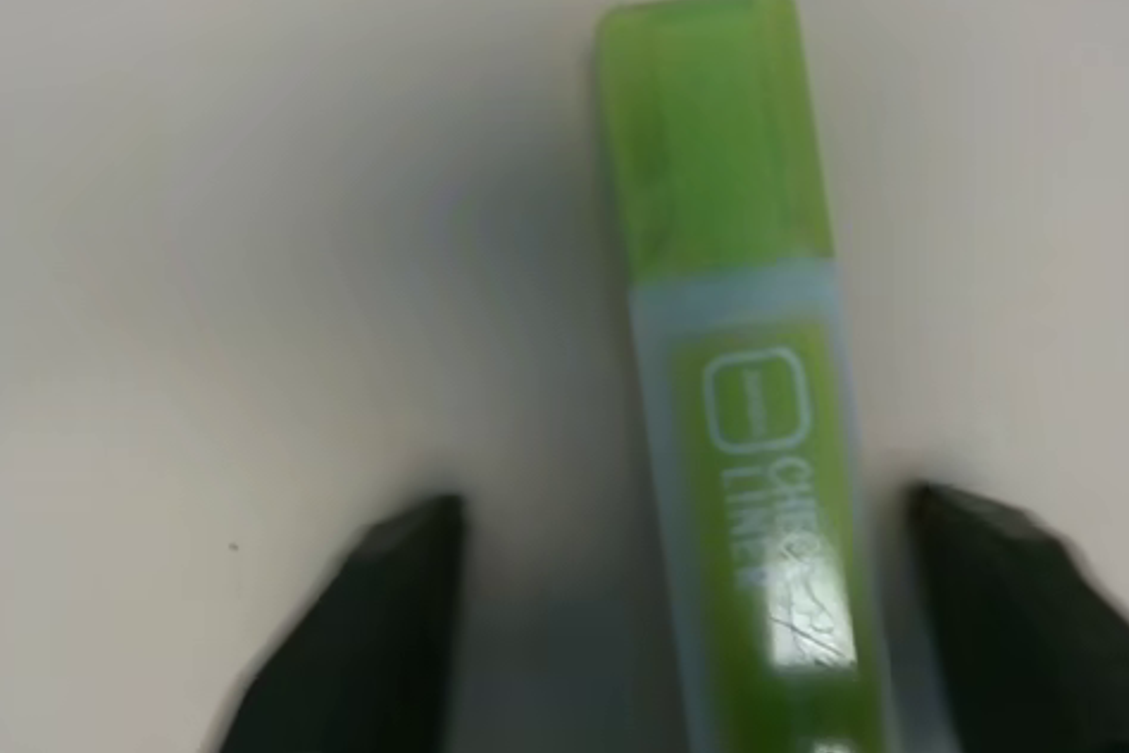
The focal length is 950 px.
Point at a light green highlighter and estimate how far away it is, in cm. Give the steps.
Location: (706, 94)
Edge pixels: (650, 454), (846, 426)
Size in the image = √((846 − 650)² + (454 − 426)²) = 198 px
Real size ≈ 2.4 cm
Distance = focal length × real size ÷ size in the image = 950 × 2.4 ÷ 198 = 11.5 cm
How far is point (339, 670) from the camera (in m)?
0.083
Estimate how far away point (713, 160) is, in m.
0.117
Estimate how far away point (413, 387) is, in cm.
12.6
